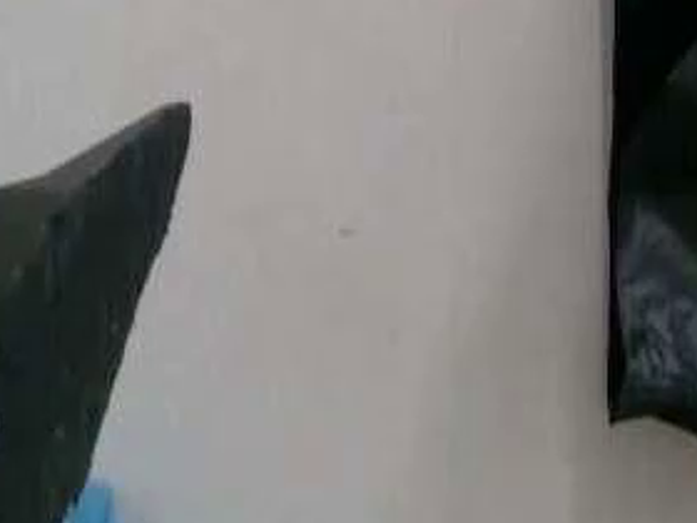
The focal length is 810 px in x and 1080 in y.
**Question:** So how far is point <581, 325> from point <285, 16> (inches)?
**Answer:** The distance is about 10.0 in.

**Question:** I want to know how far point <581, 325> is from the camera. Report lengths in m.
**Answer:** Depth: 0.549 m.

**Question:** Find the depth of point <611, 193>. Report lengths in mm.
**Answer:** Roughly 509 mm.

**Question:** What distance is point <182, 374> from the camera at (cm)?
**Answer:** Approximately 60.7 cm.

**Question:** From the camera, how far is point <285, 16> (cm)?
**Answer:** Around 53.6 cm.

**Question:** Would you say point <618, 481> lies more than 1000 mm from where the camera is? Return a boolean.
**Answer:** false

